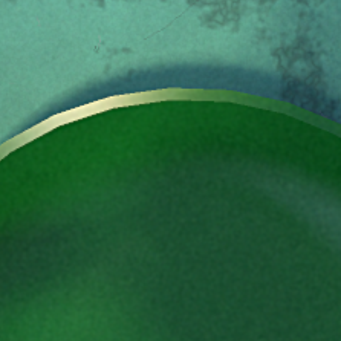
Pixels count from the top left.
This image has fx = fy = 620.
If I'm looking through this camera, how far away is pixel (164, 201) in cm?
19.8

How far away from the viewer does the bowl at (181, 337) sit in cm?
21.1

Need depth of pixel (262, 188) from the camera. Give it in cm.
19.2

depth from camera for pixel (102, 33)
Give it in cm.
18.7

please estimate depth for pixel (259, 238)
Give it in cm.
20.2

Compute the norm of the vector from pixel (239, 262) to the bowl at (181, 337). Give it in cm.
3.4

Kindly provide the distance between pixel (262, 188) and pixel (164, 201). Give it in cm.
3.1

